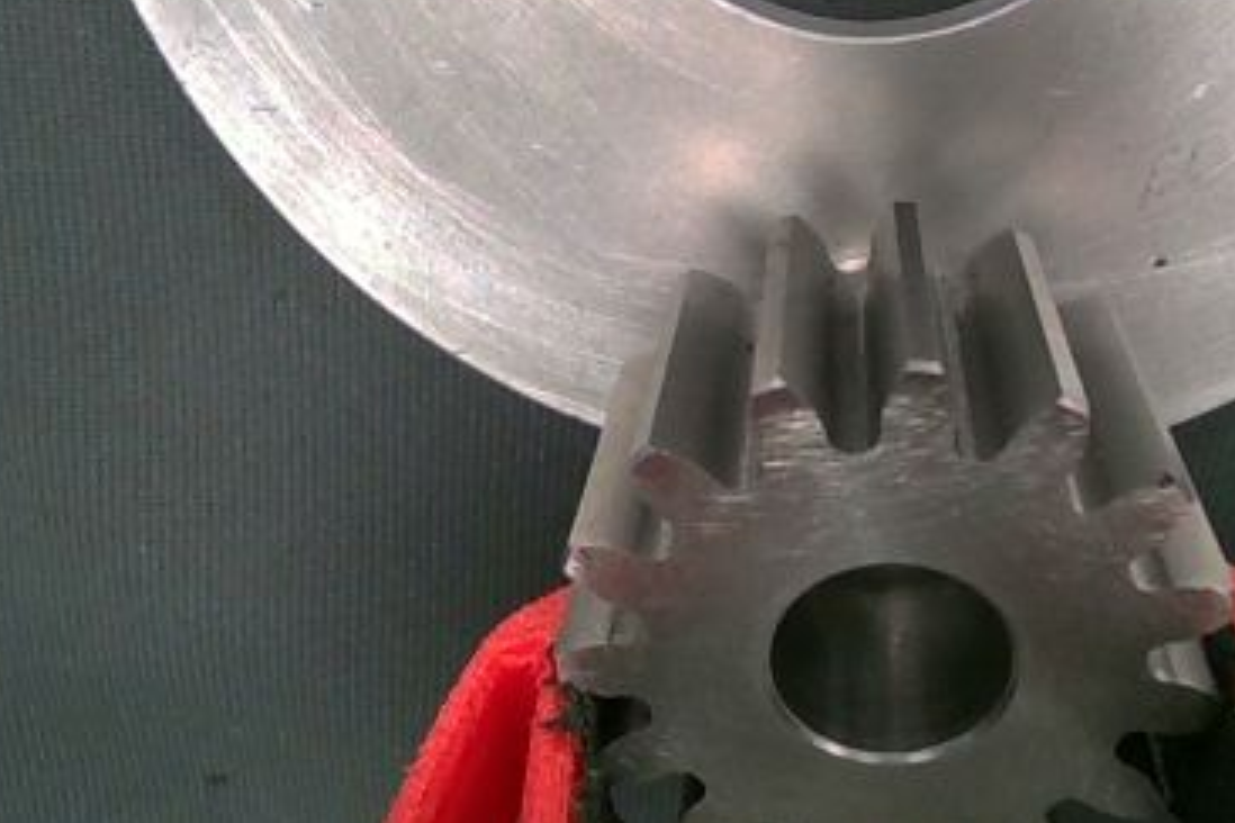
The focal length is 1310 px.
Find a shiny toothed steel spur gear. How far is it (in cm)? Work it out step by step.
Pixel: (997, 618)
Edges: (592, 482), (1205, 630)
Size in pixels = sqrt((1205 - 592)^2 + (630 - 482)^2) = 631 px
Actual size ≈ 3.8 cm
Depth = focal length * actual size / size in pixels = 1310 * 3.8 / 631 = 7.9 cm
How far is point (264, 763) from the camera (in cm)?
14.5
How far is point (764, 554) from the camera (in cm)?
7.5
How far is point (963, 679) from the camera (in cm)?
8.2
